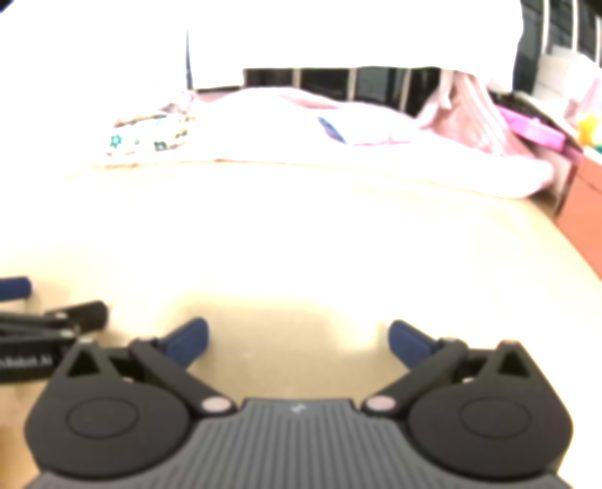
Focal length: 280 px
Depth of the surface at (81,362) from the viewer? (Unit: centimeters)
6.3
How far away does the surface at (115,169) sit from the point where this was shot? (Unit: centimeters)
36.0
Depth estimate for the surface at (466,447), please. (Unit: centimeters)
3.8
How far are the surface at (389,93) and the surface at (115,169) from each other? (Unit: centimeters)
61.2
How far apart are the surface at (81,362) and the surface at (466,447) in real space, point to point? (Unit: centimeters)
10.2
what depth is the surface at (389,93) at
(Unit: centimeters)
57.9
